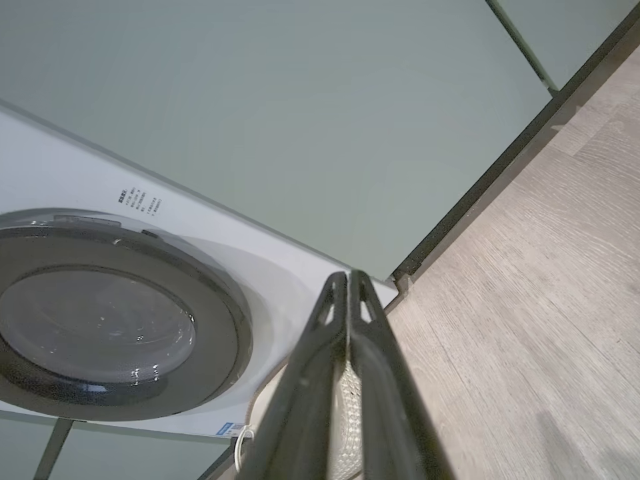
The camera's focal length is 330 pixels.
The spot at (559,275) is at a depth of 17.4in.
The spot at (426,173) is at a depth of 19.9in.
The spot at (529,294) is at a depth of 18.3in.
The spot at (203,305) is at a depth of 20.9in.
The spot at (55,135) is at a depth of 15.2in.
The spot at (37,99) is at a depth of 14.2in.
